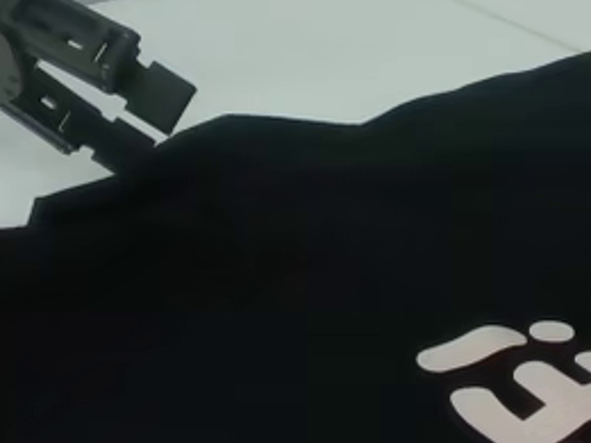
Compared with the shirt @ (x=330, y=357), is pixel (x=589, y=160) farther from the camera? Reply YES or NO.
YES

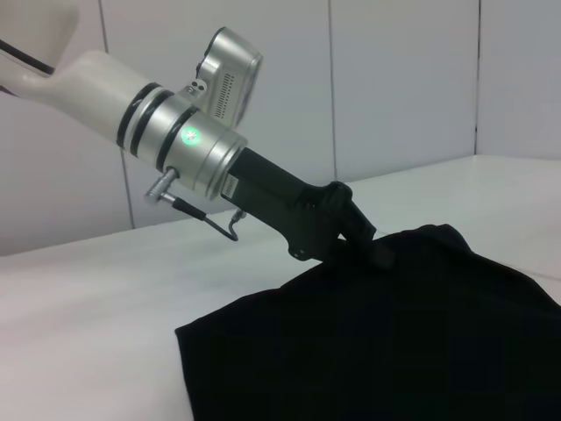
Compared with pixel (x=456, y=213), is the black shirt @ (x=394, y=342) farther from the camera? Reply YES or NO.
NO

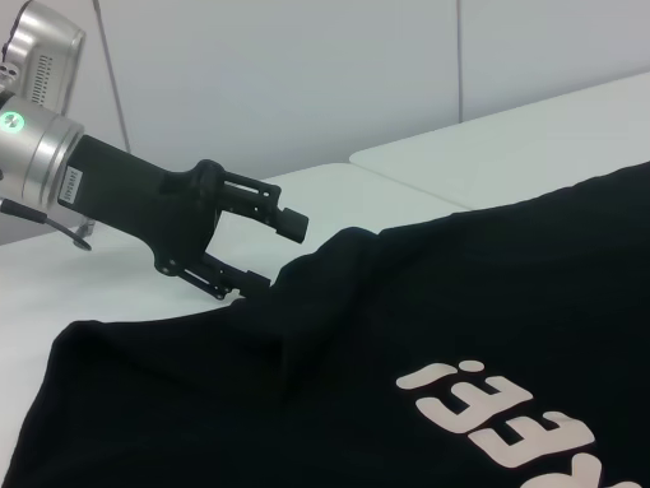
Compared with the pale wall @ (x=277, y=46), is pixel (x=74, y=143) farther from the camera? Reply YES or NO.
NO

